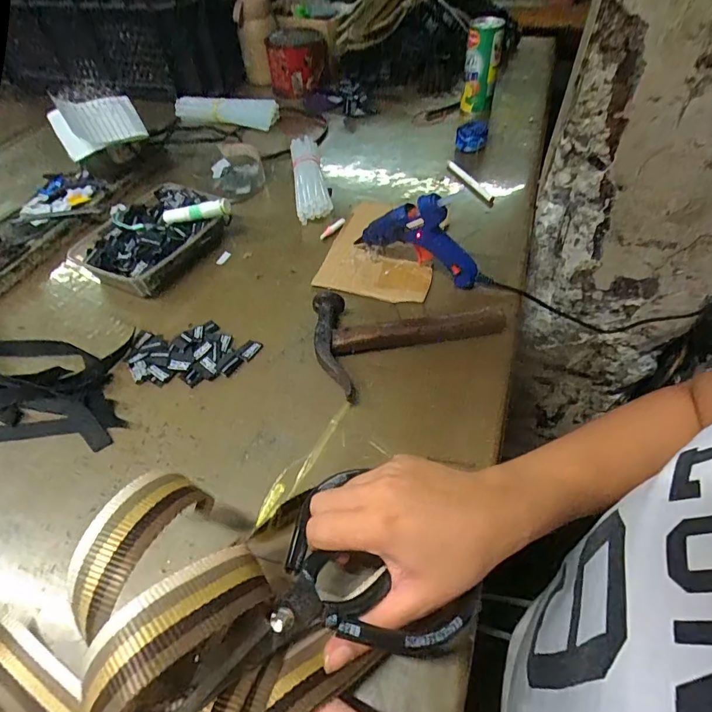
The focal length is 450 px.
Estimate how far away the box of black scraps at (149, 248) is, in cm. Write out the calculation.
Edges: (100, 281), (204, 192)
True span ≈ 16.7 cm
Span in the image = √((204 - 100)² + (281 - 192)²) = 137 px
Depth = focal length × true span / span in the image = 450 × 16.7 / 137 = 54.9 cm
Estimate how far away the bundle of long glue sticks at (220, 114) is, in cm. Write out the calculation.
Edges: (175, 111), (279, 115)
True span ≈ 17.8 cm
Span in the image = √((279 - 175)² + (115 - 111)²) = 104 px
Depth = focal length × true span / span in the image = 450 × 17.8 / 104 = 77.0 cm
